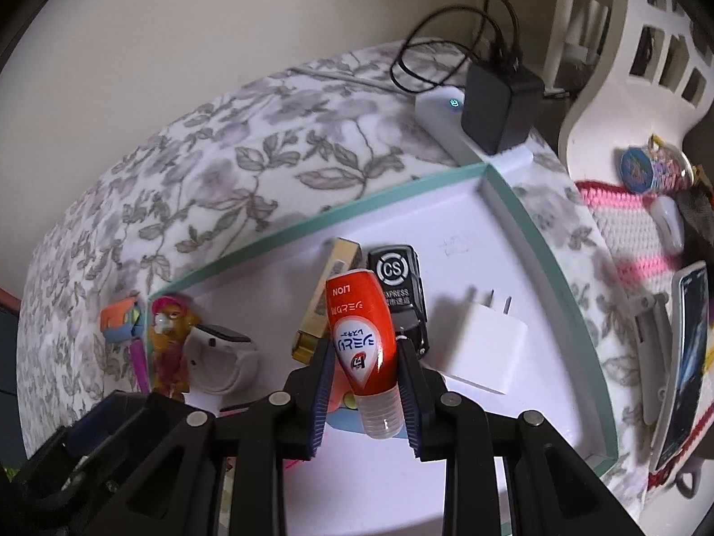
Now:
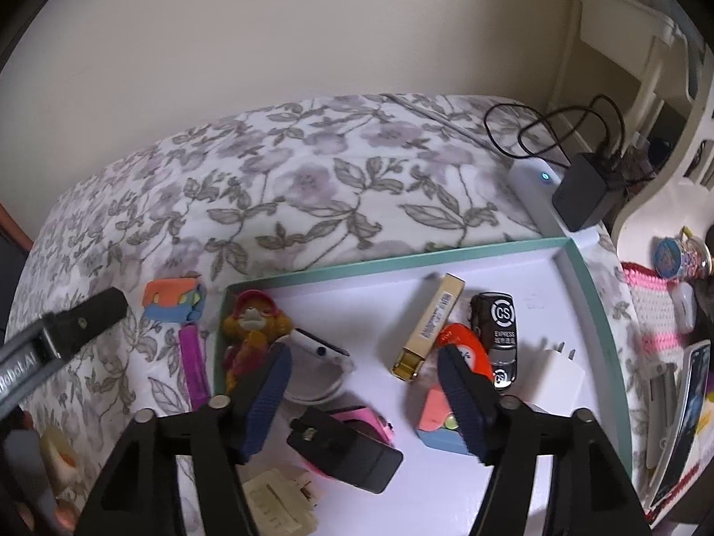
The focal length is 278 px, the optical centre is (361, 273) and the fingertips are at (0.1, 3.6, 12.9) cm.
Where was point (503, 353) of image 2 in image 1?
[399, 316]
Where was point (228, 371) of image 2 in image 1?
[156, 374]
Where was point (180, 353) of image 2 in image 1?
[133, 366]
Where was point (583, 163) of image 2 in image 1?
[479, 73]
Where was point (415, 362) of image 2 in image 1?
[312, 342]
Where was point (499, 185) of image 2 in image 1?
[405, 126]
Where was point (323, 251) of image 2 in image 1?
[227, 242]
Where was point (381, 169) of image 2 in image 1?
[277, 145]
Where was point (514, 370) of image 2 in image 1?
[420, 334]
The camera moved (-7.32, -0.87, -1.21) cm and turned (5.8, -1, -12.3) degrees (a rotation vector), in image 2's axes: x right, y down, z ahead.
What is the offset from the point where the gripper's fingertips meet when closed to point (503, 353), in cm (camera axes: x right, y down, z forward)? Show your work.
Same point in image 1: (399, 316)
Lens distortion: too large to triangulate
Estimated depth ≈ 15.4 cm
Right of the camera ≈ 9.0 cm
Down from the camera ≈ 5.0 cm
From the fingertips = (right, down, depth) − fingertips = (9.0, 5.0, 15.4) − (0.1, 3.6, 12.9) = (8.9, 1.4, 2.5) cm
Between the fingers? no
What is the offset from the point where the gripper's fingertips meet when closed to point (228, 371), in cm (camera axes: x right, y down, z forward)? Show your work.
Same point in image 1: (156, 374)
Lens distortion: too large to triangulate
Estimated depth ≈ 16.2 cm
Right of the camera ≈ -8.8 cm
Down from the camera ≈ 6.5 cm
From the fingertips = (right, down, depth) − fingertips = (-8.8, 6.5, 16.2) − (0.1, 3.6, 12.9) = (-8.9, 2.9, 3.3) cm
Between the fingers? no
